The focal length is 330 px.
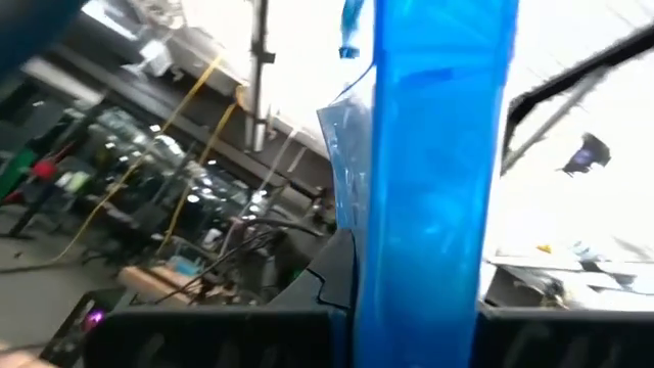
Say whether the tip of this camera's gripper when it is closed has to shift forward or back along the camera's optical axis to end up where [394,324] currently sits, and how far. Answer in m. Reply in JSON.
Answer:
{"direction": "back", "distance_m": 0.054}

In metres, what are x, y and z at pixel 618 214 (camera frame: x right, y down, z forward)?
(2.048, 0.189, 2.315)

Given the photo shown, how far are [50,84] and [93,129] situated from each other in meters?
0.730

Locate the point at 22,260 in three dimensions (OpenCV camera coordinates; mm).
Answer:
(-2924, 695, 3127)

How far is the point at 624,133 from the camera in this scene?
184.5 cm

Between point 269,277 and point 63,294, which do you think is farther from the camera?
point 63,294

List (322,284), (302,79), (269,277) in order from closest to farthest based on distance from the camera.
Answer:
(322,284)
(269,277)
(302,79)

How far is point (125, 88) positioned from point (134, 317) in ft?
15.967

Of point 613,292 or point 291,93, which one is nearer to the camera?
point 613,292

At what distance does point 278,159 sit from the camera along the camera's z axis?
413.2 centimetres

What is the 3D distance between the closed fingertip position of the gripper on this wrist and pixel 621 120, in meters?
2.324

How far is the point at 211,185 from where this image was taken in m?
4.006

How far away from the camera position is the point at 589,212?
2.455 meters

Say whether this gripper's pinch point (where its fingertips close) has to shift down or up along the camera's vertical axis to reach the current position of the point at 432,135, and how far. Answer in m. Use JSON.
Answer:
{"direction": "up", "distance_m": 0.027}

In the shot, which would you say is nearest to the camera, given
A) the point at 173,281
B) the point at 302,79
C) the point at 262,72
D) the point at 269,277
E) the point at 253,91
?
the point at 269,277

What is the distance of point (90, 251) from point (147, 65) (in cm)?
233.8

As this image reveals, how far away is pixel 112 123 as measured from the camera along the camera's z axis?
4.008m

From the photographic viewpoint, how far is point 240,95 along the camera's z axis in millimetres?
4062

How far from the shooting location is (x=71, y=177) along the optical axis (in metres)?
3.909

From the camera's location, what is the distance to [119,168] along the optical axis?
13.006 ft

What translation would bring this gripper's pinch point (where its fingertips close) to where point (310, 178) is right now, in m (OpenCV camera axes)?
(-0.249, -0.132, 4.044)

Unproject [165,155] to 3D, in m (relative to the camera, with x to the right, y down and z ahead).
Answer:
(-2.002, -0.384, 4.017)

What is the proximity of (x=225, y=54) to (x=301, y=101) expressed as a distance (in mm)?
1084

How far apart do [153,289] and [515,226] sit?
2782mm

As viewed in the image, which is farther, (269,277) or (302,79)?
(302,79)

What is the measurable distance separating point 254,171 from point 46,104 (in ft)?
8.578

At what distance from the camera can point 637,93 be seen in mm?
1620
